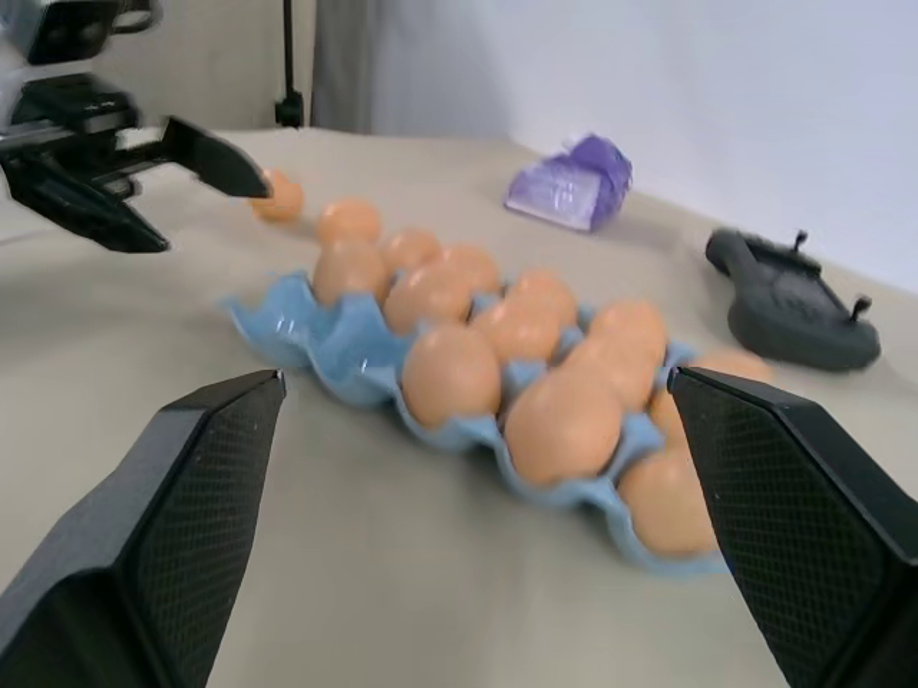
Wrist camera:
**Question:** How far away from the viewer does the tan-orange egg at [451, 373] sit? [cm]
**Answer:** ~22.0 cm

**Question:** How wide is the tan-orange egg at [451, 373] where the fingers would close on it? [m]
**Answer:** ~0.039 m

